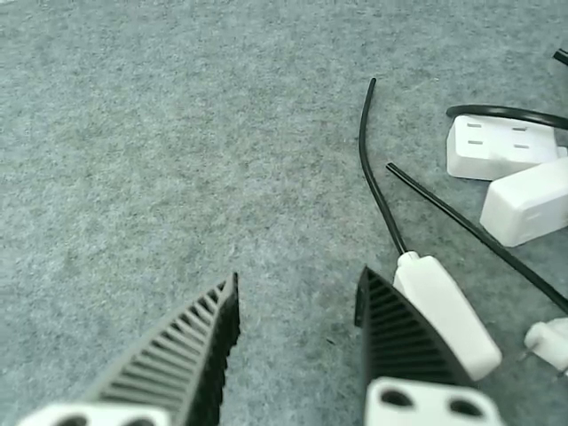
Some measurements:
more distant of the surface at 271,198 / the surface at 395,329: surface at 271,198
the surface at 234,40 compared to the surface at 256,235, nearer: surface at 256,235
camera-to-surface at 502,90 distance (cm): 25
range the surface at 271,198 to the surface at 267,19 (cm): 17
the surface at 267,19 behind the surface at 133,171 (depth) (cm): 6
